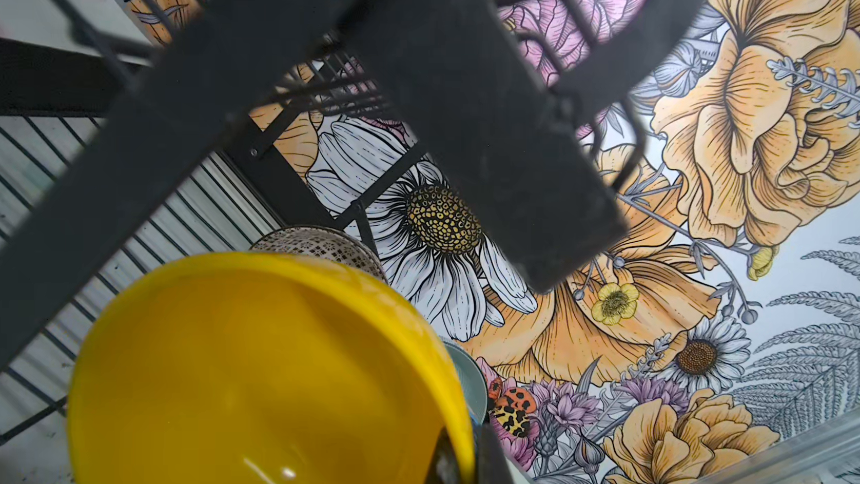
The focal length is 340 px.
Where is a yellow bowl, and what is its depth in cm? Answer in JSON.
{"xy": [274, 419], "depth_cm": 12.5}
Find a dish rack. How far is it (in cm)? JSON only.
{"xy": [243, 195], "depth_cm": 33.2}
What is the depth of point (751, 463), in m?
0.524
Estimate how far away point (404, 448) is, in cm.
11.9
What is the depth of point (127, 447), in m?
0.101
